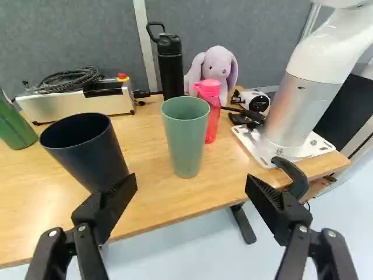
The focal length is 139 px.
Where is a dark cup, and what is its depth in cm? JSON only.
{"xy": [90, 149], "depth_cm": 18.1}
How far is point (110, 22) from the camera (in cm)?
50.5
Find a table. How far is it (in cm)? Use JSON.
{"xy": [151, 198], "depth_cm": 29.5}
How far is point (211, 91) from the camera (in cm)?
32.8
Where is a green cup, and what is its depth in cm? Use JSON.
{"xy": [185, 142], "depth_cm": 24.6}
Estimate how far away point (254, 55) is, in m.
0.76
